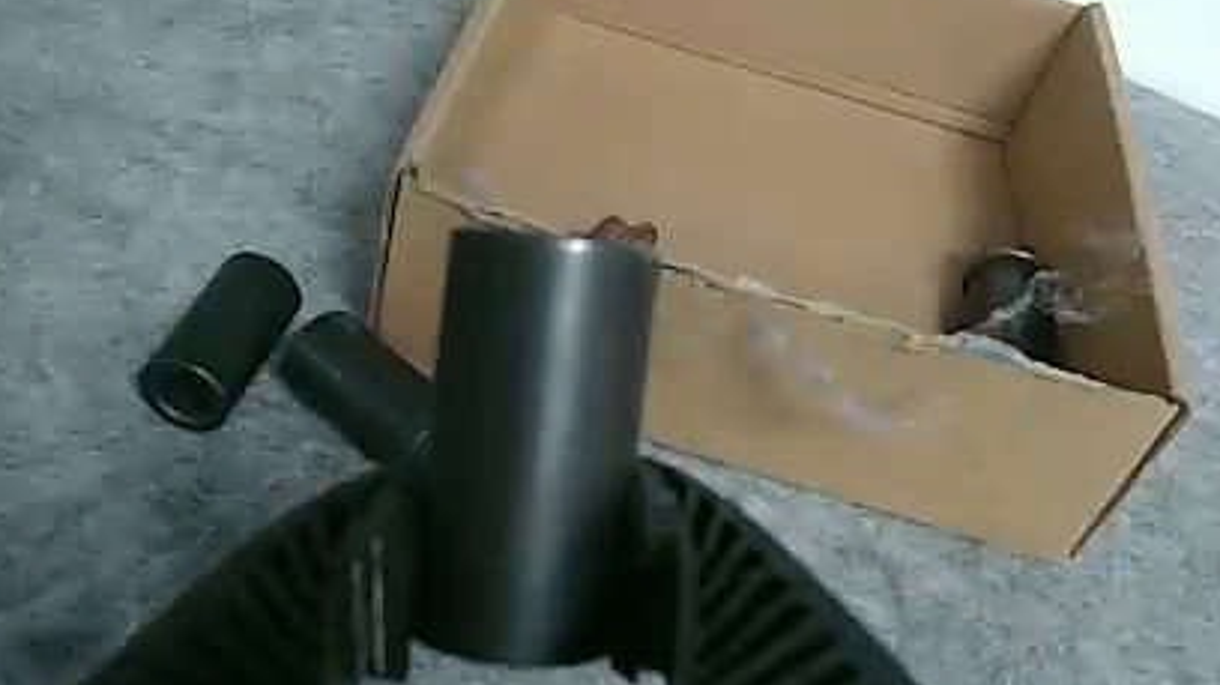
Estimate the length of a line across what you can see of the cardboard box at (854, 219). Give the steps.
Real size ≈ 15.0 cm
Opposite edges: (430, 94), (1170, 312)
Size in pixels = √((1170 − 430)² + (312 − 94)²) = 771 px
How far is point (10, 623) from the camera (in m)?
0.217
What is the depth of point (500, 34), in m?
0.309
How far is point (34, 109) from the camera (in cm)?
31.2
